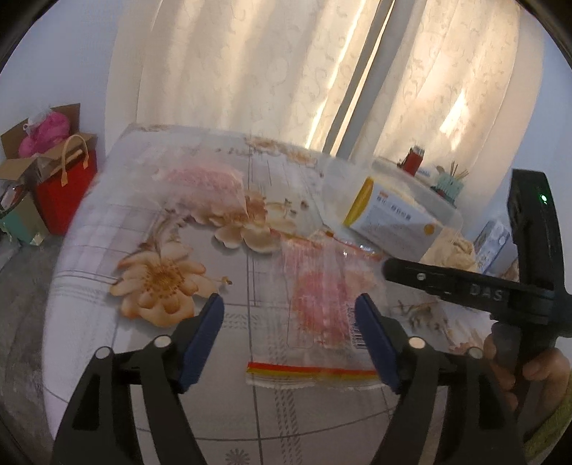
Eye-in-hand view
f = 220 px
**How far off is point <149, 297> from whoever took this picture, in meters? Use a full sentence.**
The camera is separated from point <149, 297> by 0.114 metres.

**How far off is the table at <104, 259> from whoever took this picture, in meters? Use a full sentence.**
The camera is separated from the table at <104, 259> by 0.119 metres.

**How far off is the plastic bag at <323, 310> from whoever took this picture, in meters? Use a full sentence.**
The camera is separated from the plastic bag at <323, 310> by 0.152 metres.

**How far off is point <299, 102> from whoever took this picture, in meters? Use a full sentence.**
The camera is separated from point <299, 102> by 0.921 metres.

